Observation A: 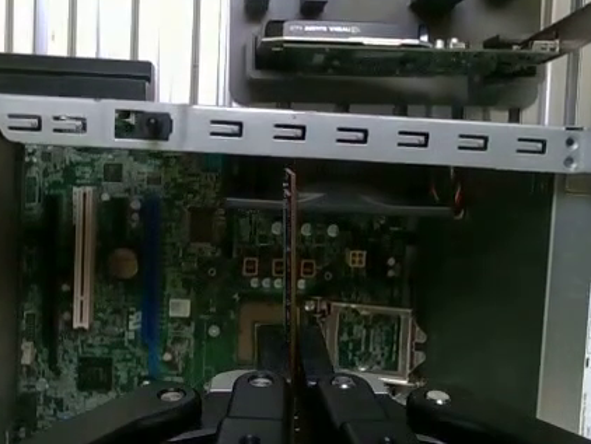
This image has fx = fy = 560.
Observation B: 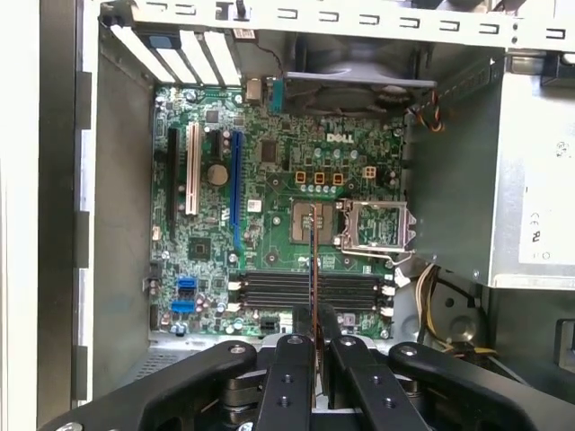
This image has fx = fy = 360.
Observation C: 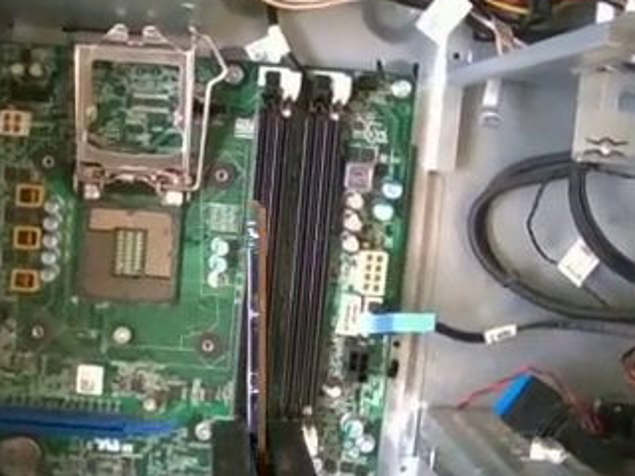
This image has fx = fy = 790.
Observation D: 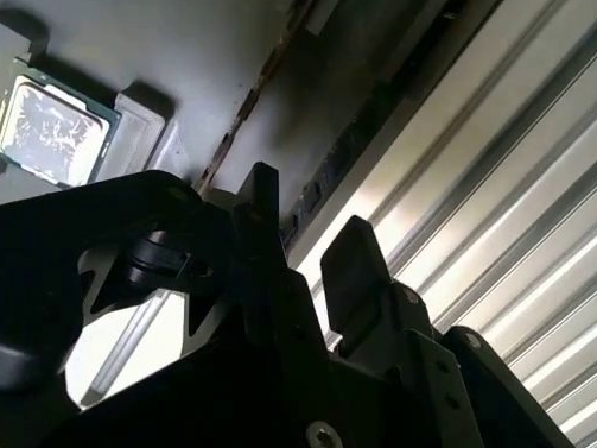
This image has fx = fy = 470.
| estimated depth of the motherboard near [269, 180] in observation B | 0.351 metres. |
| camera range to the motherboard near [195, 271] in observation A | 0.353 metres. |
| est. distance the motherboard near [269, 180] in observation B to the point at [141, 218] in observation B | 0.127 metres. |
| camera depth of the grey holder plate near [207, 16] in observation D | 0.151 metres. |
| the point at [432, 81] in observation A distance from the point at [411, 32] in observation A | 0.084 metres. |
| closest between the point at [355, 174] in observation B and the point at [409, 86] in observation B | The point at [409, 86] in observation B. |
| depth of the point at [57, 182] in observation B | 0.191 metres. |
